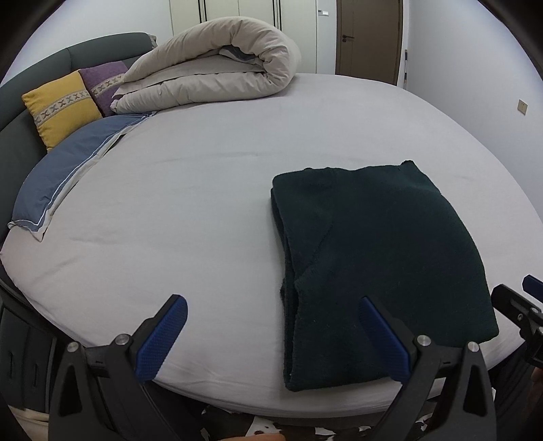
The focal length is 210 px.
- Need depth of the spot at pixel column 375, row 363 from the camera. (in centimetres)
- Around 12.0 centimetres.
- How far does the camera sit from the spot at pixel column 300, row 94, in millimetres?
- 652 millimetres, roughly.
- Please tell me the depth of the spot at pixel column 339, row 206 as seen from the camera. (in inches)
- Looks like 8.6 inches.
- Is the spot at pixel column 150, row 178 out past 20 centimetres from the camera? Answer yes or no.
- yes
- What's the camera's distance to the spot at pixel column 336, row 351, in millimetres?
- That's 130 millimetres.
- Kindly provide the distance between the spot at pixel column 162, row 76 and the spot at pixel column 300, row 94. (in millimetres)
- Roughly 580 millimetres.
